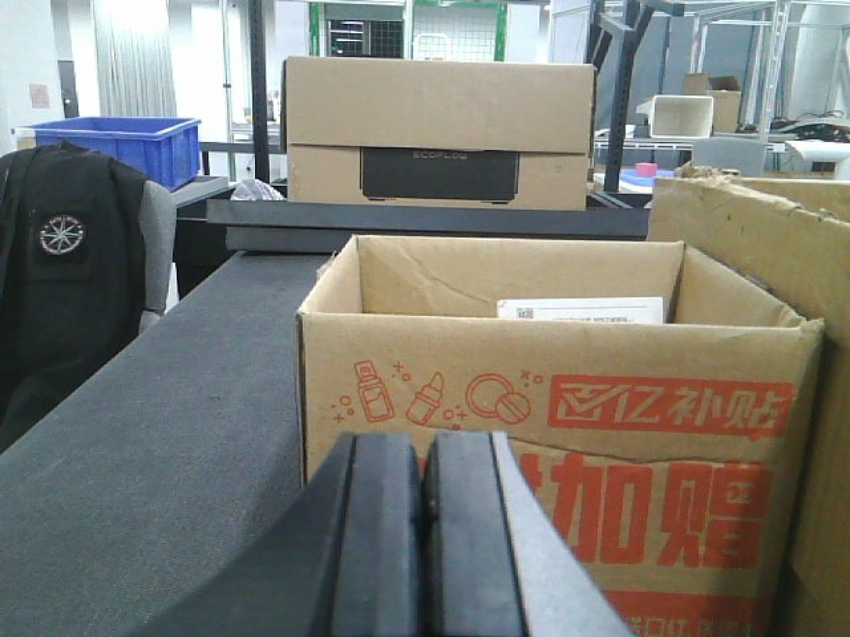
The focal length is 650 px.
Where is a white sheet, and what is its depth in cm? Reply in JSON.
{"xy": [581, 308], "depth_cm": 40.8}
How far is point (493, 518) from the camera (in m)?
0.080
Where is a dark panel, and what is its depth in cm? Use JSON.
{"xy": [438, 177], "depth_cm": 105.9}
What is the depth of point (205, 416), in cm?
51.6
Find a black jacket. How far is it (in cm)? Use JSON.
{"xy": [60, 266], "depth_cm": 106.6}
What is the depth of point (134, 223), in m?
1.133
